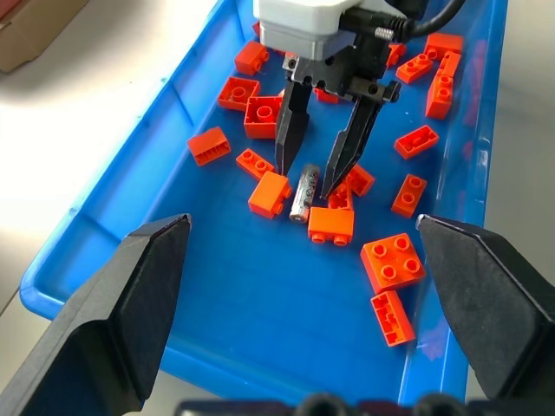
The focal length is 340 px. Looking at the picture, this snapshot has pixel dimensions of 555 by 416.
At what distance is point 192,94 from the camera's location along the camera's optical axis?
275 millimetres

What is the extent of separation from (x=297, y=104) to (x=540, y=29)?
10.60 inches

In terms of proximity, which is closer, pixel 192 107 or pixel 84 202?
pixel 84 202

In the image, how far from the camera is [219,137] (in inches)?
10.63

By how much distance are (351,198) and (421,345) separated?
0.102m

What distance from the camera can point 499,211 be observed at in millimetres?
237

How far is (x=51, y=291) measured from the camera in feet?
0.617

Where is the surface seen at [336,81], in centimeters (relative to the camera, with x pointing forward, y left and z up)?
(19.1, -3.3, 7.3)

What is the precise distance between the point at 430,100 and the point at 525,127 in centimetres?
7.7

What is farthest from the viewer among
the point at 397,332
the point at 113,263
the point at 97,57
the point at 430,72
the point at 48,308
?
the point at 97,57

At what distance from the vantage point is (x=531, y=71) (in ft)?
0.961

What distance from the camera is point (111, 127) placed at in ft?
1.018

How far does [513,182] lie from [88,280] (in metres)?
0.278

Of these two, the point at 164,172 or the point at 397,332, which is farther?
the point at 164,172

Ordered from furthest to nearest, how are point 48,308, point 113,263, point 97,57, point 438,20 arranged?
point 97,57
point 48,308
point 438,20
point 113,263

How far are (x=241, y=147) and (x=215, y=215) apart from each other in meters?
0.063

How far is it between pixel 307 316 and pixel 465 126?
6.53 inches

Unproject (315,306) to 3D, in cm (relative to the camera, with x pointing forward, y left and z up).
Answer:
(21.9, -2.4, -6.1)

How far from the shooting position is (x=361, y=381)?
0.196 m

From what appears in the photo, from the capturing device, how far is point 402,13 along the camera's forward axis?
144 millimetres

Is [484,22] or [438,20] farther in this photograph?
[484,22]

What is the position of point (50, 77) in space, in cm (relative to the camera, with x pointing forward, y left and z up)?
(35.5, 23.8, 14.0)

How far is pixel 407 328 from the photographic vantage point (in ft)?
0.637
